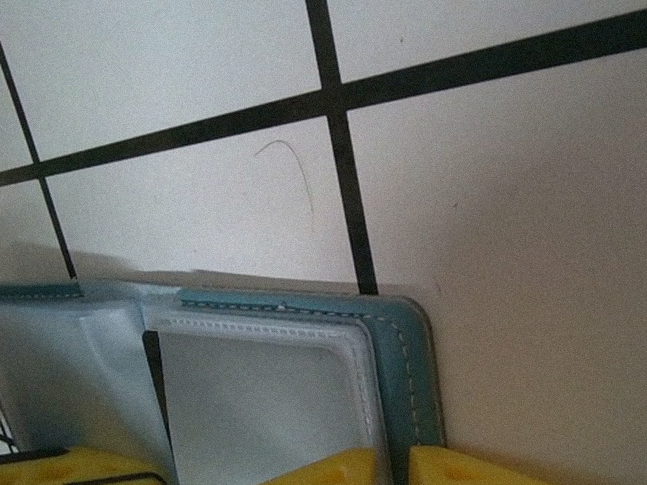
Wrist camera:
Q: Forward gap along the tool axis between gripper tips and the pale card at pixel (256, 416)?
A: 0.4 in
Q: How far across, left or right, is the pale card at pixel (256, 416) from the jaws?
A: 1.1 in to the left
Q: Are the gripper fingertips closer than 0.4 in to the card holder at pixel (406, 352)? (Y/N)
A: N
